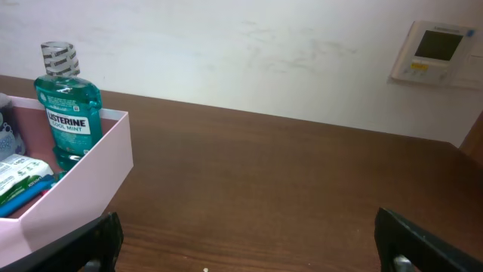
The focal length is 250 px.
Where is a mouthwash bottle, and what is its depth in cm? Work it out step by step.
Location: (67, 106)
Edges: (45, 110), (100, 93)
Size in pixels = √((100 - 45)² + (110 - 93)²) = 58 px
Actual size ≈ 6.9 cm
Distance from the camera = focal length · actual size / size in pixels = 250 · 6.9 / 58 = 29.7 cm
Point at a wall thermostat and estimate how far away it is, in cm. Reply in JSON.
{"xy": [437, 51], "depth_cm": 52.1}
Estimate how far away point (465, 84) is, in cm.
55.3
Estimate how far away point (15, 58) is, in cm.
60.0
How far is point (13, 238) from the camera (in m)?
0.17
